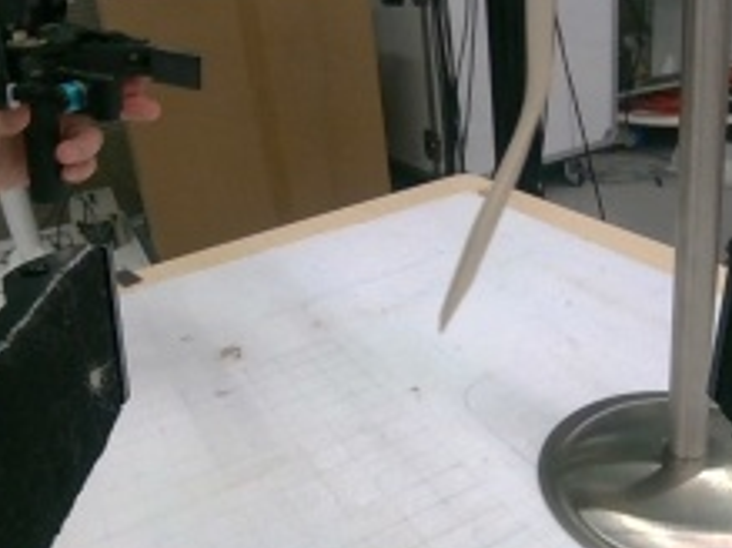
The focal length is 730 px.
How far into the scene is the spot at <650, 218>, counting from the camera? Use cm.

Maybe 260.3 cm.

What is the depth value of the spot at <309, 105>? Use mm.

I'd estimate 2171 mm.

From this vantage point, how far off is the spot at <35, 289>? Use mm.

78 mm.

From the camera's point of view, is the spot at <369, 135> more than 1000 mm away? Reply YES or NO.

YES

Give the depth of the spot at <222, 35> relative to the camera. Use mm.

About 1993 mm from the camera.

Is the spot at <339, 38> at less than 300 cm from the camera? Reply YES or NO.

YES

